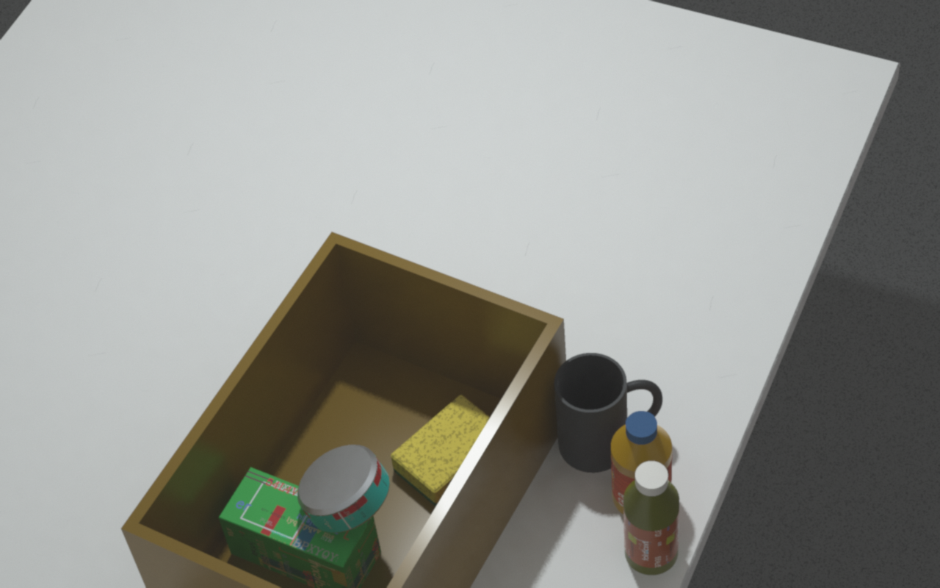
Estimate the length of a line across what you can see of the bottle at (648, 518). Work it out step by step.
Real size ≈ 5.1 cm
Endpoints: (623, 518), (678, 518)
Size in pixels = 678 − 623 = 55 px
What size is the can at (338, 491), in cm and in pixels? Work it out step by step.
Real size ≈ 8.3 cm
Endpoints: (307, 515), (379, 462)
Size in pixels = √((379 − 307)² + (515 − 462)²) = 89 px
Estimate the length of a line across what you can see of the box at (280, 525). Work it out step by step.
Real size ≈ 15.4 cm
Endpoints: (227, 504), (374, 564)
Size in pixels = √((374 − 227)² + (564 − 504)²) = 159 px
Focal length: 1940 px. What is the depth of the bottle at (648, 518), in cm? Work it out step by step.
Distance from the camera = focal length × real size / size in pixels = 1940 × 5.1 / 55 = 179.9 cm
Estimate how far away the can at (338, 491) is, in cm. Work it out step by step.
Distance from the camera = focal length × real size / size in pixels = 1940 × 8.3 / 89 = 180.9 cm
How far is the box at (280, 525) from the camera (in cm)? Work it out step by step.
Distance from the camera = focal length × real size / size in pixels = 1940 × 15.4 / 159 = 187.9 cm
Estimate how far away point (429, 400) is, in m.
2.020
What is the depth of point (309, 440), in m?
2.000
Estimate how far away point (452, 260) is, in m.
2.134
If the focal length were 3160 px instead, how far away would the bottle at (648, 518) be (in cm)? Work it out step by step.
Distance from the camera = focal length × real size / size in pixels = 3160 × 5.1 / 55 = 293.0 cm
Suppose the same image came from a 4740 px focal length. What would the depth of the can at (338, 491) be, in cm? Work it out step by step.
Distance from the camera = focal length × real size / size in pixels = 4740 × 8.3 / 89 = 442.0 cm
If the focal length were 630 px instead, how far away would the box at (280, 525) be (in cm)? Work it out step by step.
Distance from the camera = focal length × real size / size in pixels = 630 × 15.4 / 159 = 61.0 cm
